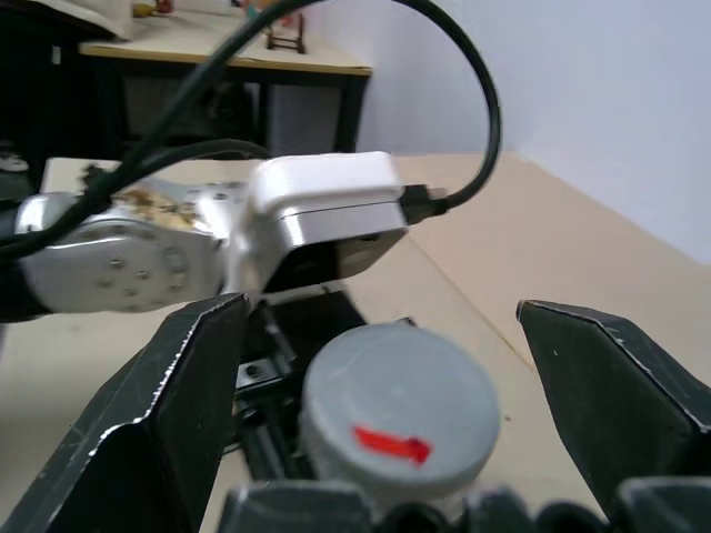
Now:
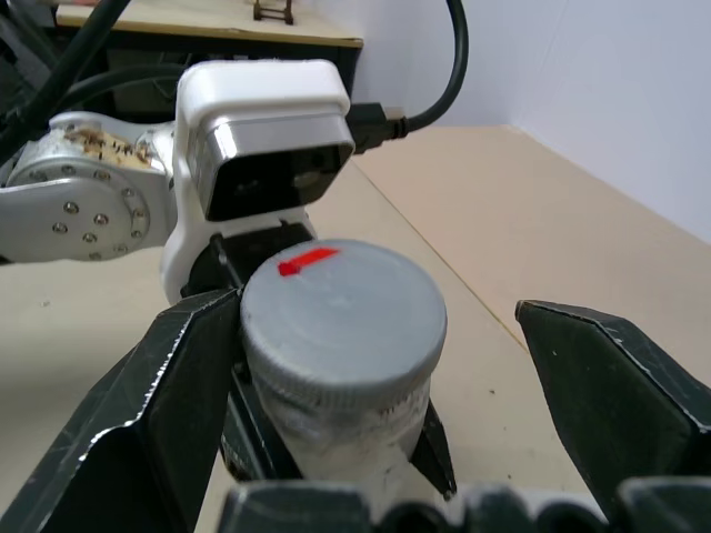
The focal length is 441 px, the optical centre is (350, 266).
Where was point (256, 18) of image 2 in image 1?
[269, 47]
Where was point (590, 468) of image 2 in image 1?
on the gripper
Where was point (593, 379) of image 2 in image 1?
on the gripper
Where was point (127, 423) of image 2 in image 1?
on the gripper
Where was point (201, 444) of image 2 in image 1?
on the gripper
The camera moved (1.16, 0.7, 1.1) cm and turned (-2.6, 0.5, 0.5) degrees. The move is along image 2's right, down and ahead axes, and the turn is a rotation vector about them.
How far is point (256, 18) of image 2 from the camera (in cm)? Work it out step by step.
Match in image 1: (269, 47)
Lens distortion: small
Without the rotation = (269, 47) rotated by (2.6, -0.5, -0.5) degrees = (261, 22)
Parallax in x = 261 - 256 = 5 px, too small to triangulate
Depth by eye: about 113.4 cm
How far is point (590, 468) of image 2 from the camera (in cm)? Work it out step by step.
Match in image 1: it moves with the camera, so can't triangulate
Depth by eye: about 7.7 cm
